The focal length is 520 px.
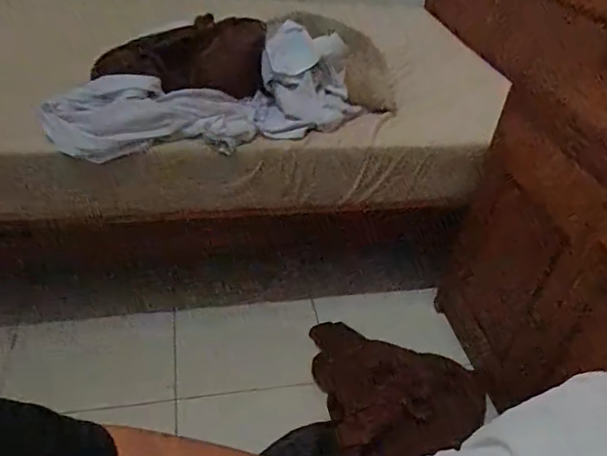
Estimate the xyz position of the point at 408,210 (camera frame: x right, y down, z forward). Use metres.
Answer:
(0.282, -0.047, 1.386)

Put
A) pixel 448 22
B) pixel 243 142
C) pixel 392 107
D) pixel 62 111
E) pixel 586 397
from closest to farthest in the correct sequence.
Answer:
1. pixel 586 397
2. pixel 62 111
3. pixel 243 142
4. pixel 392 107
5. pixel 448 22

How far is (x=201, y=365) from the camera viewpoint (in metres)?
1.30

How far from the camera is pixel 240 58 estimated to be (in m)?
1.22

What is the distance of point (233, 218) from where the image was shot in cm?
130.2

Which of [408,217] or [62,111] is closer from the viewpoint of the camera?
[62,111]

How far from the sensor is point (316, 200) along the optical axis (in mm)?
1328

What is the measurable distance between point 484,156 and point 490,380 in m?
0.55

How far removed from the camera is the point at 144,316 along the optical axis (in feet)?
4.45

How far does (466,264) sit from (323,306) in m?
0.43

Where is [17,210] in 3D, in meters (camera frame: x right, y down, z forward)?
(-0.599, -0.037, 1.096)

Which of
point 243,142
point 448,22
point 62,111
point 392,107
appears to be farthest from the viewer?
point 448,22

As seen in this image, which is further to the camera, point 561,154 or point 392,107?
point 392,107

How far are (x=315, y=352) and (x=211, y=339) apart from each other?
267 mm

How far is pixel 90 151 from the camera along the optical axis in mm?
1091

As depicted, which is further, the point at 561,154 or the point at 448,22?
the point at 448,22

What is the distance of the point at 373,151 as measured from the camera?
126.0cm

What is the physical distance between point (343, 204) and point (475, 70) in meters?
0.57

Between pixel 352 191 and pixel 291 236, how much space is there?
0.20 m

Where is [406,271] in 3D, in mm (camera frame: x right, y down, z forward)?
(301, 126, 1509)

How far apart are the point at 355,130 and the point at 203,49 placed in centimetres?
39.7

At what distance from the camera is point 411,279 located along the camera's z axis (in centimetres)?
152.2

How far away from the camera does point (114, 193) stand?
1.13 m
